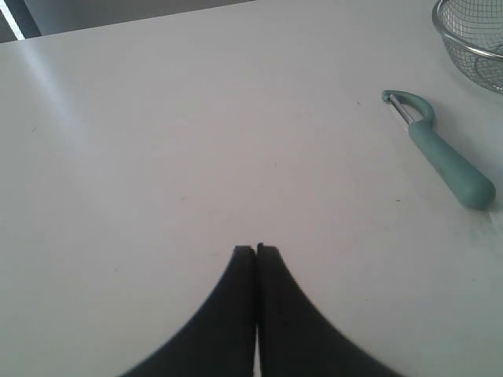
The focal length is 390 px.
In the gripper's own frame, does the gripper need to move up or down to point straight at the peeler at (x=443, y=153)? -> down
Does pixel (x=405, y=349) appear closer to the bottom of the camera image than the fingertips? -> yes
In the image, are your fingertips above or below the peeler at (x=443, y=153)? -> below
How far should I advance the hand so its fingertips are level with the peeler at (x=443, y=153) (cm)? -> around 19.2 cm
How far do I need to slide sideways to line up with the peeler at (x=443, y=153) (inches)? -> 5.9 in to the right
